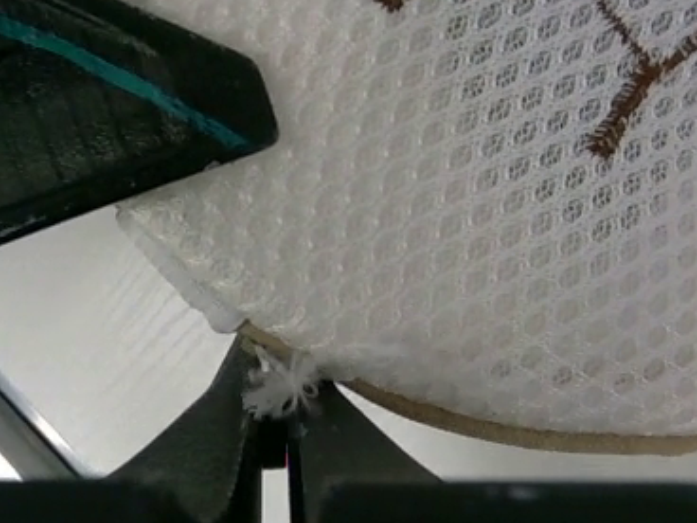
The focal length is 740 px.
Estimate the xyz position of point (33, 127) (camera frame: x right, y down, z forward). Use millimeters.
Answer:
(-41, -17, 93)

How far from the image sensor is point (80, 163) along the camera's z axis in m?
0.095

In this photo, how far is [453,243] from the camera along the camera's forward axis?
0.405ft

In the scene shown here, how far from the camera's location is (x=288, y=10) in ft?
0.362

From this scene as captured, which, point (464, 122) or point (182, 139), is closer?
point (182, 139)

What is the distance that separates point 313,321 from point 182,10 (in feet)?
0.169

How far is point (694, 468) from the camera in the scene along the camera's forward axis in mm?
212

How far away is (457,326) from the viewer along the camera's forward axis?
126 mm

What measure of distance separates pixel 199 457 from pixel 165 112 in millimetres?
44

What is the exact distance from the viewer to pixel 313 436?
9.2cm

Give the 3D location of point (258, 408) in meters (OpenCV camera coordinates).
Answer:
(-0.013, 0.020, 0.103)

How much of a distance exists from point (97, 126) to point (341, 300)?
47 mm

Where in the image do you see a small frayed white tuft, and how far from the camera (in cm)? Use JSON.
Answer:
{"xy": [285, 389], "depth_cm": 11.1}

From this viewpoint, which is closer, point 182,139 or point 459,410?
point 182,139

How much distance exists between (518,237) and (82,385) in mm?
178

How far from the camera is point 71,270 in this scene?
248mm

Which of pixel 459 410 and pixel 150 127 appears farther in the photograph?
pixel 459 410

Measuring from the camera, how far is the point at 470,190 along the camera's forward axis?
0.407 feet
